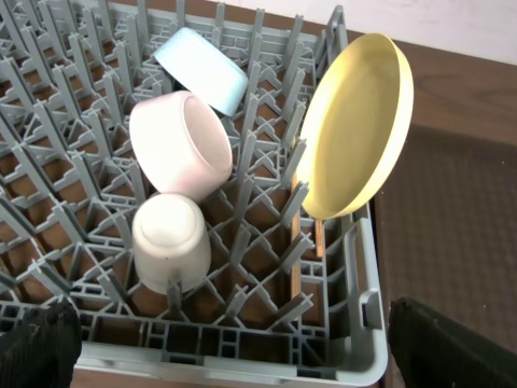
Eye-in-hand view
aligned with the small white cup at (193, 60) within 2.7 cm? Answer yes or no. No.
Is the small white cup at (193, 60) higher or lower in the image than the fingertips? Higher.
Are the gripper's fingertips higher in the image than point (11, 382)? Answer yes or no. Yes.
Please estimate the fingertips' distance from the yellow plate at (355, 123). 317 mm.
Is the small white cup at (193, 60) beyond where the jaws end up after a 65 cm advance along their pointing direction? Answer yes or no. No.
